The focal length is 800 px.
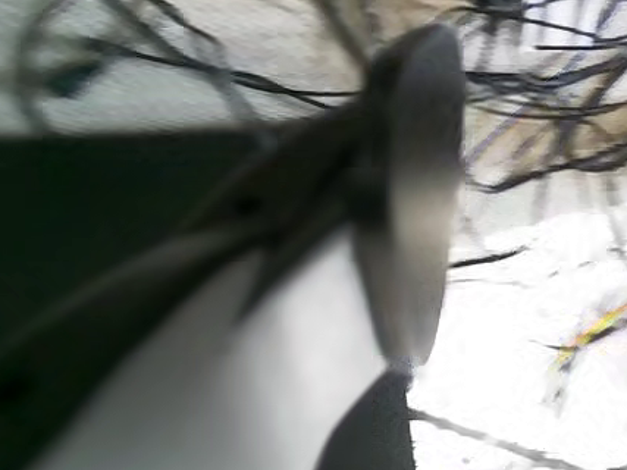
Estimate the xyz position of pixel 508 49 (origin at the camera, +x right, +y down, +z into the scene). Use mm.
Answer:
(175, -171, 715)

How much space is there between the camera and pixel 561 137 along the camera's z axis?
79.3cm

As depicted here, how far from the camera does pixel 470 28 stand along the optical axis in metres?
0.692

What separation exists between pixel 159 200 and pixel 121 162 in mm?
58

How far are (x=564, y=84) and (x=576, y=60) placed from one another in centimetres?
3.1

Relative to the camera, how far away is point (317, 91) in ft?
2.407

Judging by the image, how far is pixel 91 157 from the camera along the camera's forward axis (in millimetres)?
744

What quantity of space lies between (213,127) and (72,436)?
70.8 cm

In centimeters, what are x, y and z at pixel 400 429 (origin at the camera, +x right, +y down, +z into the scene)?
(6.5, 14.0, 60.5)

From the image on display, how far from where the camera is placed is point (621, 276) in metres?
0.923

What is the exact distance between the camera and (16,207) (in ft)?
2.341

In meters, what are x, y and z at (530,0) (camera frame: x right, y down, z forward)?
(0.185, -0.206, 0.673)

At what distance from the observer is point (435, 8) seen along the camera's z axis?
0.666 metres

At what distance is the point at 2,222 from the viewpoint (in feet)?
2.305

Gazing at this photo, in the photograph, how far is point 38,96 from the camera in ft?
2.447
